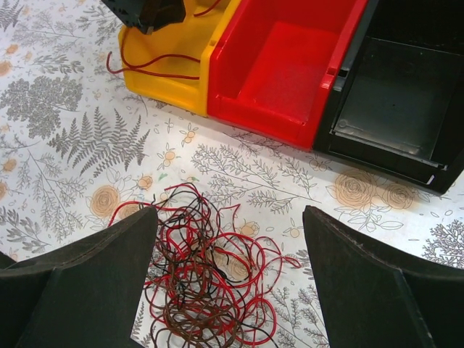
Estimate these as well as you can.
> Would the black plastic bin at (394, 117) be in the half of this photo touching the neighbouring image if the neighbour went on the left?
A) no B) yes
A
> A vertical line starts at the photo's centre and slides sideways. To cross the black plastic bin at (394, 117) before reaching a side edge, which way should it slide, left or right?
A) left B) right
B
